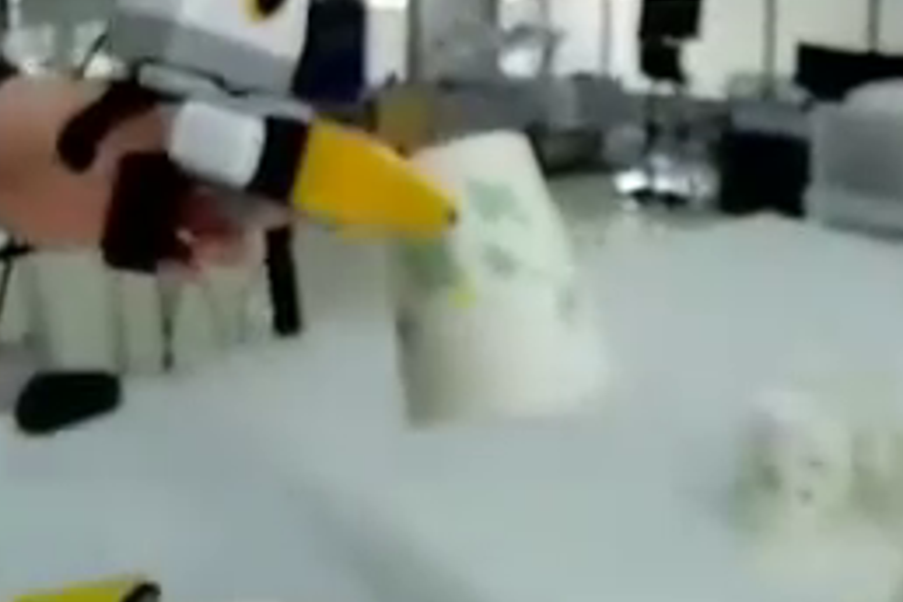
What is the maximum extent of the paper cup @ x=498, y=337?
8.7 centimetres
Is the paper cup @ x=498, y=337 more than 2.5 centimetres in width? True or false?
True
